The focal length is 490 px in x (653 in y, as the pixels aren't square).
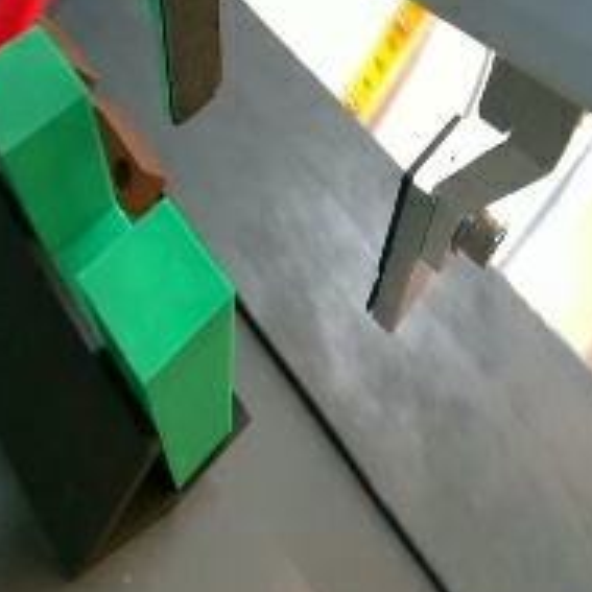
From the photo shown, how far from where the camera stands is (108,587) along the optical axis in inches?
6.37

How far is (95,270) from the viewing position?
0.126m

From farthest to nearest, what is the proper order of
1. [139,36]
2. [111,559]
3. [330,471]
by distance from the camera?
[139,36] > [330,471] > [111,559]

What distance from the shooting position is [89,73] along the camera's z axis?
0.401m

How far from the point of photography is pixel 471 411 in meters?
0.389

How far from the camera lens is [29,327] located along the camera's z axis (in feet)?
0.518

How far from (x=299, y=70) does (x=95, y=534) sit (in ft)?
1.401

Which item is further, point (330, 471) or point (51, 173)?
point (330, 471)

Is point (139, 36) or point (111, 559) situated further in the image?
point (139, 36)

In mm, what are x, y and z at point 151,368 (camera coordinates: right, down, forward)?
(-36, 13, 119)

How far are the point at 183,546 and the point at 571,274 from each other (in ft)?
3.730

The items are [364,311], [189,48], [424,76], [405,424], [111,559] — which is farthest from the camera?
[424,76]

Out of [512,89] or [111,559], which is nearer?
[512,89]

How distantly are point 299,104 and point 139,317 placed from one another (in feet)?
1.282

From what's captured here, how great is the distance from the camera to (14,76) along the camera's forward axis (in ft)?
0.475

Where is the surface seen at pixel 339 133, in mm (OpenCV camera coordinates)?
(42, -118, 479)

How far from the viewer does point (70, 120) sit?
0.483 ft

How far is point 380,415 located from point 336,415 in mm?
33

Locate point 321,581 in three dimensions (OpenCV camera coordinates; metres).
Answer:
(0.012, 0.108, 0.251)

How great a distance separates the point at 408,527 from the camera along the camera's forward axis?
1.133 feet

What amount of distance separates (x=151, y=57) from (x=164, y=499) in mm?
382

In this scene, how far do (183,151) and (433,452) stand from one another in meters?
0.284

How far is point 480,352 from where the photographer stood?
1.347 feet
